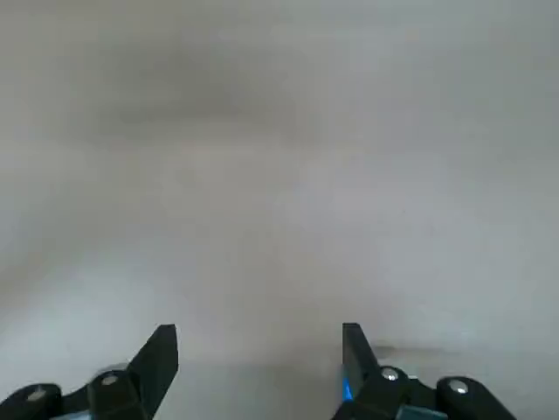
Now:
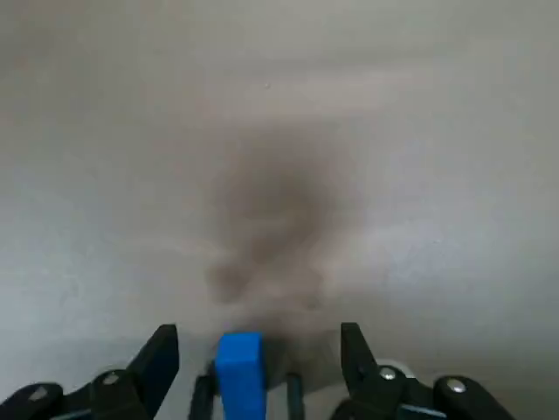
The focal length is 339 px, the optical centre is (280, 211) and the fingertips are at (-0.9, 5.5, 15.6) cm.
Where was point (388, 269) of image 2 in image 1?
[456, 333]
